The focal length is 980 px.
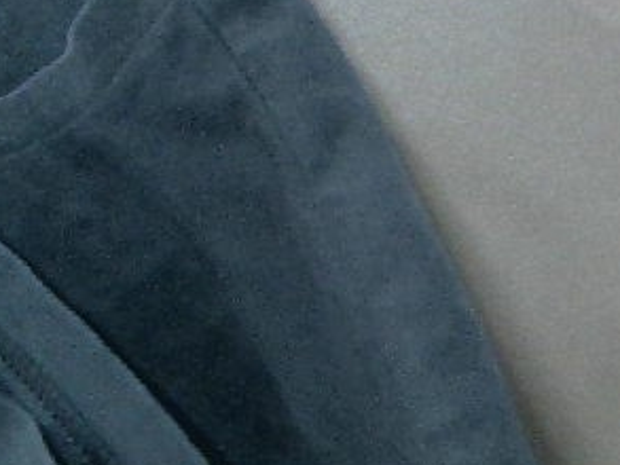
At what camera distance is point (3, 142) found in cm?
22.4

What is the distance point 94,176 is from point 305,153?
49mm

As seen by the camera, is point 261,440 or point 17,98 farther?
point 17,98

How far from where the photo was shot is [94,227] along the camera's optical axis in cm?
21.9

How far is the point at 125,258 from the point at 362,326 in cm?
5.7

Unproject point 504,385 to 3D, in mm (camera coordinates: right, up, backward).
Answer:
(37, -29, -185)

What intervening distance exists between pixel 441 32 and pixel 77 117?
83 millimetres

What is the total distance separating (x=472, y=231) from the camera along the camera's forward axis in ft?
0.68

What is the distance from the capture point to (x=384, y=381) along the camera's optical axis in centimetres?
19.2

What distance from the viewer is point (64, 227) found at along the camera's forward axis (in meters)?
0.22

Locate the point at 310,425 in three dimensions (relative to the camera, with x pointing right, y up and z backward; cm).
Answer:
(0.0, -4.0, -19.9)

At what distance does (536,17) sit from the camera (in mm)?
210

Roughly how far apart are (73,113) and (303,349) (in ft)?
0.25

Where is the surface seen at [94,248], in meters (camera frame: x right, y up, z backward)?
(-0.048, -0.004, -0.218)

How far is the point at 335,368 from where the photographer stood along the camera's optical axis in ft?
0.65

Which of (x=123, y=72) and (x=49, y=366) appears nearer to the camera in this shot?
(x=49, y=366)

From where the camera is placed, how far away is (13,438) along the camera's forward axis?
0.19 m

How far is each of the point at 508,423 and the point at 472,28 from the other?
0.283 feet

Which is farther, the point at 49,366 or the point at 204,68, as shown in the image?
the point at 204,68

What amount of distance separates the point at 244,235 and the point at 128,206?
0.091ft

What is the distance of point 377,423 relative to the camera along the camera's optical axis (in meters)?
0.19
